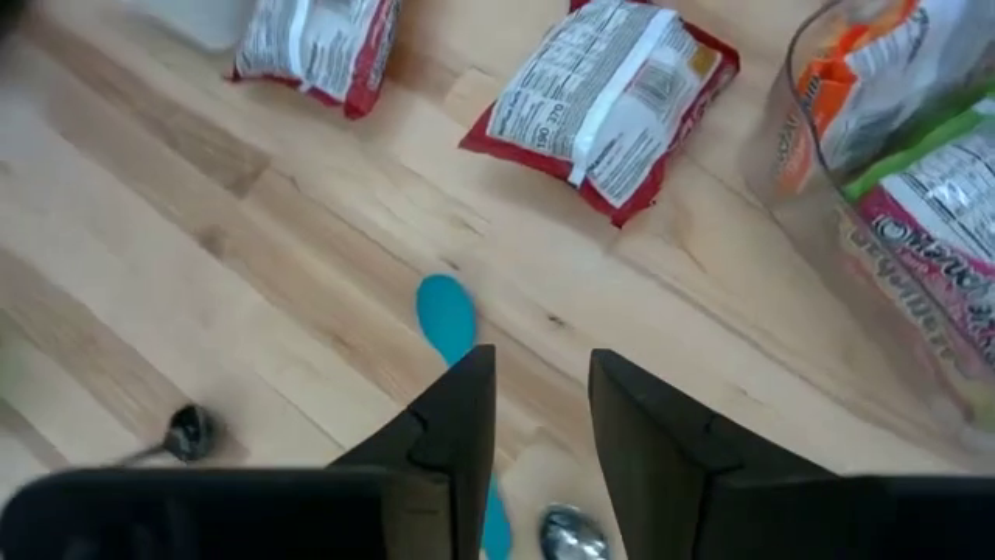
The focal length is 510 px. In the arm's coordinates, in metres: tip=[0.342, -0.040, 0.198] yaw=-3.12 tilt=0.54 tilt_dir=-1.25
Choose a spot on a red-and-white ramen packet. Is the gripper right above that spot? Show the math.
Red-and-white ramen packet: pixel (593, 117)
Going straight down, the gripper lands at: (574, 363)
Offset right in the picture ≈ 0.015 m
Offset up in the picture ≈ 0.129 m
Picture right, in the arm's axes = (cos(yaw), sin(yaw)) = (cos(-3.12), sin(-3.12)) = (-1.000, -0.022)
Picture up, in the arm's axes = (-sin(yaw), cos(yaw)) = (0.022, -1.000)
Move = offset right × picture right + offset up × picture up = 0.015 × (-1.000, -0.022) + 0.129 × (0.022, -1.000) = (-0.012, -0.129) m
Target = tip + move = (0.342, -0.040) + (-0.012, -0.129) = (0.330, -0.169) m
Distance to move = √((-0.012)² + (-0.129)²) = 0.130 m
Lined up (within 0.02 m)? 0.130 ≥ 0.02, so no
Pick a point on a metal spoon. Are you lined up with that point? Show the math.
Metal spoon: pixel (571, 537)
Going straight down, the gripper lands at: (574, 363)
Offset right in the picture ≈ -0.004 m
Offset up in the picture ≈ -0.100 m
Picture right, in the arm's axes = (cos(yaw), sin(yaw)) = (cos(-3.12), sin(-3.12)) = (-1.000, -0.022)
Picture up, in the arm's axes = (-sin(yaw), cos(yaw)) = (0.022, -1.000)
Move = offset right × picture right + offset up × picture up = -0.004 × (-1.000, -0.022) + (-0.100) × (0.022, -1.000) = (0.002, 0.100) m
Target = tip + move = (0.342, -0.040) + (0.002, 0.100) = (0.344, 0.060) m
Distance to move = √(0.002² + 0.100²) = 0.100 m
Lined up (within 0.02 m)? 0.100 ≥ 0.02, so no
